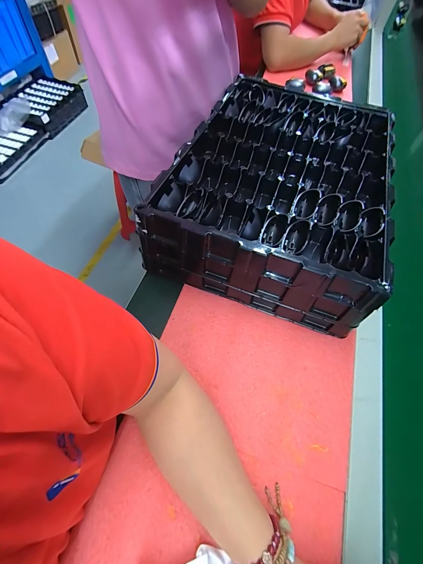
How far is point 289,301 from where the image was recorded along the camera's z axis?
0.357 m

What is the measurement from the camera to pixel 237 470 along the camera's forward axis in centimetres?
25.4

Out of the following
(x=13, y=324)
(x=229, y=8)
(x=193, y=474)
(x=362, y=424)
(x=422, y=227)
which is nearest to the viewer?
(x=13, y=324)

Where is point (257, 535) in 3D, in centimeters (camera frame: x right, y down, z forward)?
(4.0, 22.5, 23.0)

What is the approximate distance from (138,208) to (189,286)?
14.1 cm

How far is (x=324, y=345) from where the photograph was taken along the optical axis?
378 millimetres

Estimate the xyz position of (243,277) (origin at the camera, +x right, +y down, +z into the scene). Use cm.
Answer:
(4.3, -0.6, 35.6)

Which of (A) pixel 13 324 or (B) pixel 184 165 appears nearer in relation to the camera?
(A) pixel 13 324

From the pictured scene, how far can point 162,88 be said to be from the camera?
0.479m

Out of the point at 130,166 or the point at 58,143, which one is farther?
the point at 58,143

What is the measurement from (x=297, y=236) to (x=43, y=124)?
70.56 inches

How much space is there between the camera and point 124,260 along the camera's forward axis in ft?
4.539

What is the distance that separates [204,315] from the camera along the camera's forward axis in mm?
395

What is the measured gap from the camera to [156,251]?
38.9 centimetres

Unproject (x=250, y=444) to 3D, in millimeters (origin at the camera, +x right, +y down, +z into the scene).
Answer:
(46, 194, 311)

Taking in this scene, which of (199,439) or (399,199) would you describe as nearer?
(199,439)

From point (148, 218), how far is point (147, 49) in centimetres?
30.5

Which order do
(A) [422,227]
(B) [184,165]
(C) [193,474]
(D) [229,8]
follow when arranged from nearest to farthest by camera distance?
(C) [193,474], (B) [184,165], (D) [229,8], (A) [422,227]

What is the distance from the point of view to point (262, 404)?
0.334 meters

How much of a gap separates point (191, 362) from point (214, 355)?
1.31 inches

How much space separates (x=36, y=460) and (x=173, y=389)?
0.137 meters

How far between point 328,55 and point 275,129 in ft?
2.127

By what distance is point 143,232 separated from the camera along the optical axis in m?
0.361
